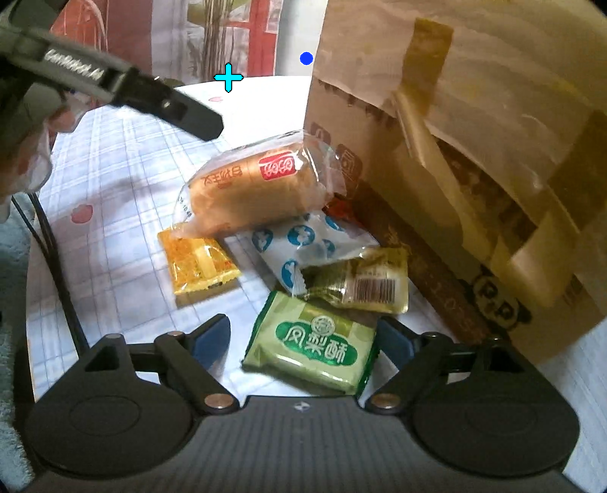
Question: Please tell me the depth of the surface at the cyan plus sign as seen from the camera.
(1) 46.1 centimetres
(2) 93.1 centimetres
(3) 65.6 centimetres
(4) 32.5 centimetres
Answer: (3)

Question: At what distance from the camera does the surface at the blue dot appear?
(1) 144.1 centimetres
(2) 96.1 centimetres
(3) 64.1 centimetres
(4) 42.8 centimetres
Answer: (2)

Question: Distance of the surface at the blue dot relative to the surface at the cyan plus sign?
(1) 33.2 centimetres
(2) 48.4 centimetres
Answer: (2)

